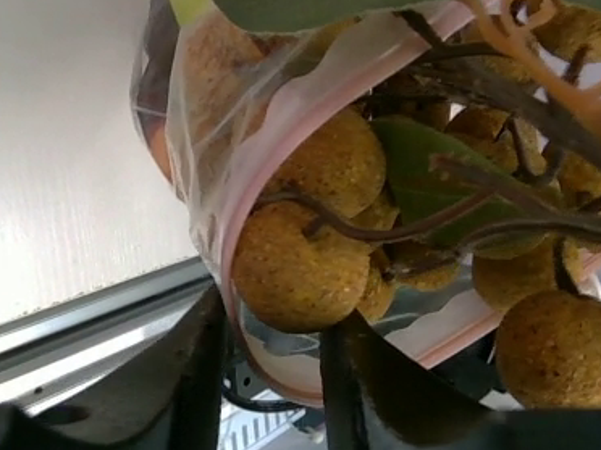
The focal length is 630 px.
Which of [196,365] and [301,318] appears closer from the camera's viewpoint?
[196,365]

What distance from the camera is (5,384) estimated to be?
302 millimetres

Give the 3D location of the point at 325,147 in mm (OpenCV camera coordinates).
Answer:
(5, -17, 131)

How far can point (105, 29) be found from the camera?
12.28 inches

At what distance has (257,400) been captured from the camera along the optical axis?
16.07 inches

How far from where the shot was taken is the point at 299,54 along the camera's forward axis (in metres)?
0.124

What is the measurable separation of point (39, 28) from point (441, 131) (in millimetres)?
222

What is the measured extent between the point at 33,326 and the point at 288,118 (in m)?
0.247

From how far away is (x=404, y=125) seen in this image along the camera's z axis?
13.9 centimetres

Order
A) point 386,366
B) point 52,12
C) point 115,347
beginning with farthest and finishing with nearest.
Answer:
point 115,347 > point 52,12 > point 386,366

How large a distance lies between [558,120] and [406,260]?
4.8 cm

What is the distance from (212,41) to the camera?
0.147 metres

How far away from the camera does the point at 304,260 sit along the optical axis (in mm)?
124

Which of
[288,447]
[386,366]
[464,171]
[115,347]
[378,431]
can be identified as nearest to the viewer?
[378,431]

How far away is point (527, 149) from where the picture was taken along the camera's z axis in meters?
0.139

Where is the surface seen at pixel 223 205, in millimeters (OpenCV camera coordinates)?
(-15, -4, 124)

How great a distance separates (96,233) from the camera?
32.7 cm

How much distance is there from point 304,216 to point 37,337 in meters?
0.237

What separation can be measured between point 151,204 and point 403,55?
0.264m

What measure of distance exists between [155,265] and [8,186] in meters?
0.100

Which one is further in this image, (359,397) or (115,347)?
(115,347)

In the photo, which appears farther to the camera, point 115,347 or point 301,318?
point 115,347

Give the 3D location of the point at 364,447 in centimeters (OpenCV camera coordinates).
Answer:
(0.8, 2.8, 8.0)
